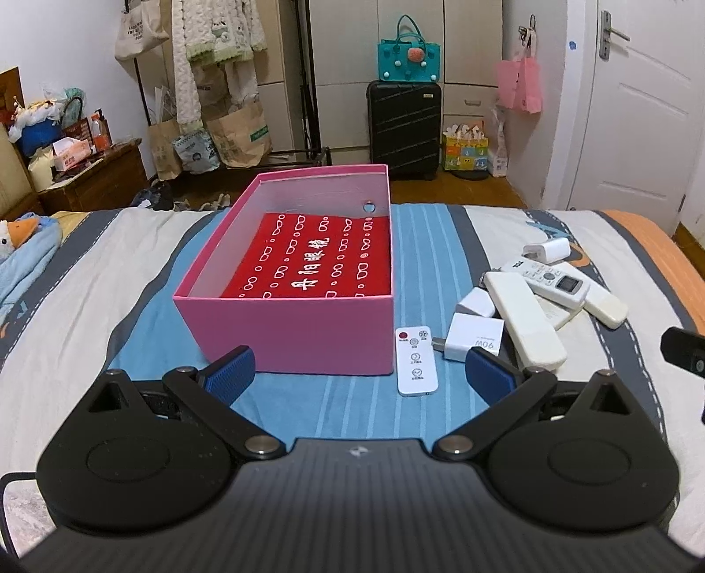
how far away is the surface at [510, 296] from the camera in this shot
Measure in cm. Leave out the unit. 34.3
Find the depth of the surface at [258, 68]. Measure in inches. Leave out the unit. 58.8
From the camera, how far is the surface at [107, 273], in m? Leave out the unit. 0.486
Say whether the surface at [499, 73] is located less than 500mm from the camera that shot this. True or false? false
